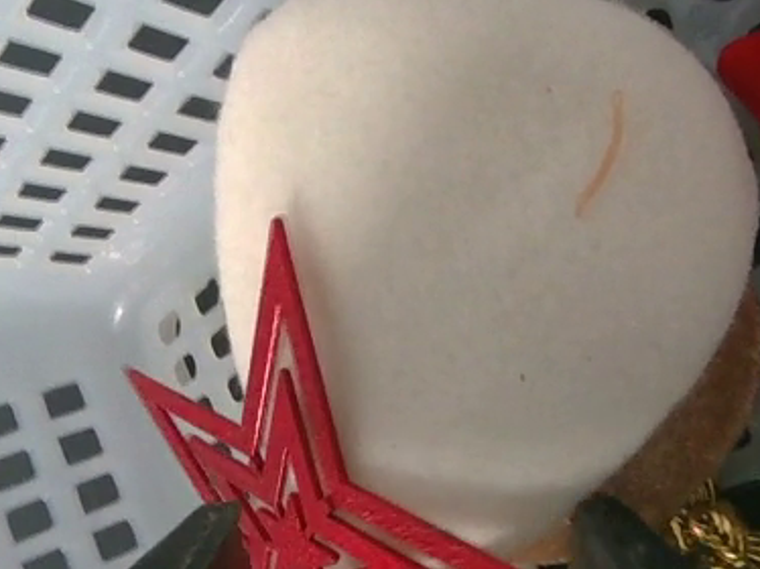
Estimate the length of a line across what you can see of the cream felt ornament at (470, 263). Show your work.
True size ≈ 5.8 cm
Edge pixels: (219, 270), (749, 256)
Size in pixels = √((749 − 219)² + (270 − 256)²) = 530 px
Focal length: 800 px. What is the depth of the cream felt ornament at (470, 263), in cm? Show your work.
Depth = focal length × true size / size in pixels = 800 × 5.8 / 530 = 8.8 cm
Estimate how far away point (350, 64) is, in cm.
8.4
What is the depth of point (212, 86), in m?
0.12
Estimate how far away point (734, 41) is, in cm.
8.5
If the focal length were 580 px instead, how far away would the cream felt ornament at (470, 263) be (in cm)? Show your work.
Depth = focal length × true size / size in pixels = 580 × 5.8 / 530 = 6.3 cm
